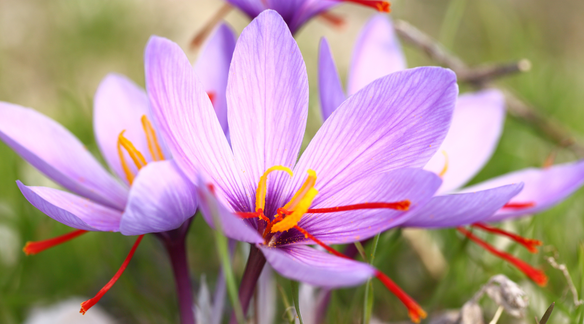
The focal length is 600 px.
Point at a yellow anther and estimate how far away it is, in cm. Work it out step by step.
Position in the image: (296, 212)
Edge pixels: (274, 232), (317, 190)
Size in pixels = sqrt((317 - 274)^2 + (232 - 190)^2) = 60 px
Real size ≈ 1.0 cm
Depth = focal length * real size / size in pixels = 600 * 1.0 / 60 = 10.0 cm
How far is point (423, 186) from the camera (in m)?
0.098
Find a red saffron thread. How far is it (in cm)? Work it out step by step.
Position in the image: (510, 259)
Edge pixels: (457, 227), (546, 282)
Size in pixels = sqrt((546 - 457)^2 + (282 - 227)^2) = 105 px
Real size ≈ 2.1 cm
Depth = focal length * real size / size in pixels = 600 * 2.1 / 105 = 12.0 cm
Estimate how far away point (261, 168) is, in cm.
11.4
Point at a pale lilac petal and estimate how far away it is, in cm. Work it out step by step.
Position in the image: (267, 101)
Edge pixels: (267, 204), (269, 10)
Size in pixels = sqrt((269 - 267)^2 + (204 - 10)^2) = 194 px
Real size ≈ 3.6 cm
Depth = focal length * real size / size in pixels = 600 * 3.6 / 194 = 11.1 cm
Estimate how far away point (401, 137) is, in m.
0.107
